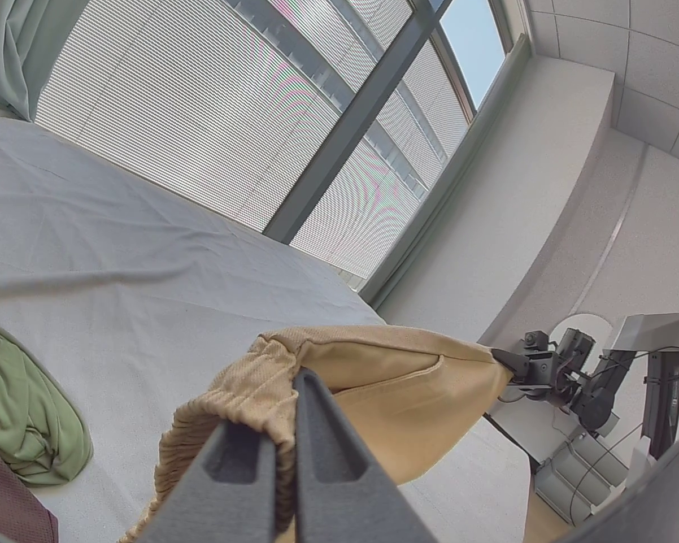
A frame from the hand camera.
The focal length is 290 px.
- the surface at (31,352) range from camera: 0.6 ft.
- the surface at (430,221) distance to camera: 7.3 ft.
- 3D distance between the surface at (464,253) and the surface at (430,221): 1.1 ft.
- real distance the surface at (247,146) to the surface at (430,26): 4.3 ft.
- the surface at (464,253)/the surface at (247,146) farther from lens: The surface at (464,253).
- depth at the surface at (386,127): 5.3 ft.
